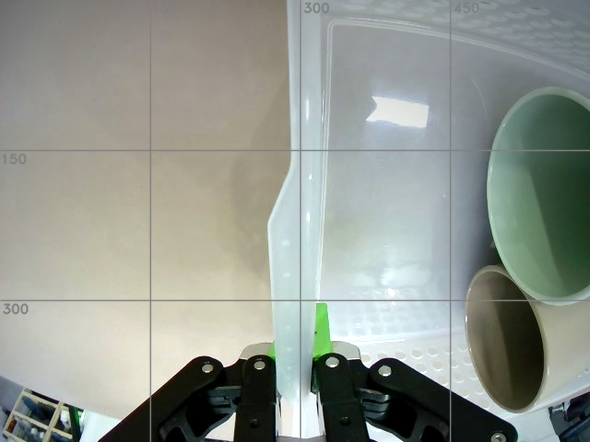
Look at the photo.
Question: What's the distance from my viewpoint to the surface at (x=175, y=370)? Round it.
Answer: 24 cm.

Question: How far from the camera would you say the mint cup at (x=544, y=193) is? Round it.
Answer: 15 cm.

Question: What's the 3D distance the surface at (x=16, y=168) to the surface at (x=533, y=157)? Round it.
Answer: 30 cm.

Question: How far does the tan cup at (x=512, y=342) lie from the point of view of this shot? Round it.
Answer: 17 cm.

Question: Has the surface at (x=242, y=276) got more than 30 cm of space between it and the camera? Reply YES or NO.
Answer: NO.

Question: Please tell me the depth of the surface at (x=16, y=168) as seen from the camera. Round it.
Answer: 15 cm.

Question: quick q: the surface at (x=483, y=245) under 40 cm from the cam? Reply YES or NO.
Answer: YES.

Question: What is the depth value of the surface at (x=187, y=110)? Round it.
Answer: 14 cm.

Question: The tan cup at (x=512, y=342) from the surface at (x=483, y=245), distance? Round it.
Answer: 7 cm.

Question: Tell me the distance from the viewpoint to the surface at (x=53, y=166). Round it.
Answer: 15 cm.

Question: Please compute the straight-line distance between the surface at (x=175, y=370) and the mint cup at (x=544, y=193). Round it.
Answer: 29 cm.

